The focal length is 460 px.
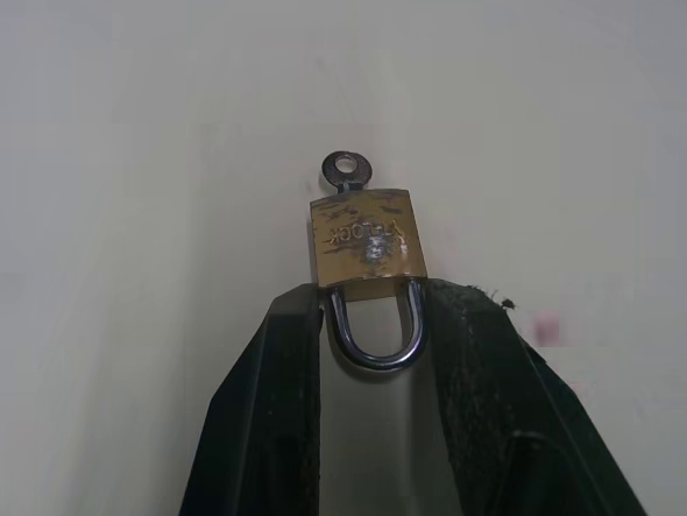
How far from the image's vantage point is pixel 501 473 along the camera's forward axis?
0.204 ft

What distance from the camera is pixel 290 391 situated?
0.213 feet

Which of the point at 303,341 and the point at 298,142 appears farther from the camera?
the point at 298,142

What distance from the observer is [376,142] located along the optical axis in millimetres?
123

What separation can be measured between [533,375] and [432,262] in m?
0.05

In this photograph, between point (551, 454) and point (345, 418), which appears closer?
point (551, 454)

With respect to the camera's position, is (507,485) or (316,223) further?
(316,223)

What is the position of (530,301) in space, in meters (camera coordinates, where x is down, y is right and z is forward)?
(0.010, 0.042, 0.104)

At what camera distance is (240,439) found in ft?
0.20

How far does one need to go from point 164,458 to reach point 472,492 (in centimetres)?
5.7

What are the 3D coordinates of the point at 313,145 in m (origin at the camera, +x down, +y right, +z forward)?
(-0.030, -0.008, 0.123)

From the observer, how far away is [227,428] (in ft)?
0.21

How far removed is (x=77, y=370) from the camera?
9.6cm

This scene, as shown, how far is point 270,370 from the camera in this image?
0.225 feet

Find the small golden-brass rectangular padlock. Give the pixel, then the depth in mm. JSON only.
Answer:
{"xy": [367, 246], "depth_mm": 96}

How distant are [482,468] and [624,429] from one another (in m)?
0.04

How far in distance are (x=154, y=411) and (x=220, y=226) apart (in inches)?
1.76

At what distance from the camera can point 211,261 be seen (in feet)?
0.36
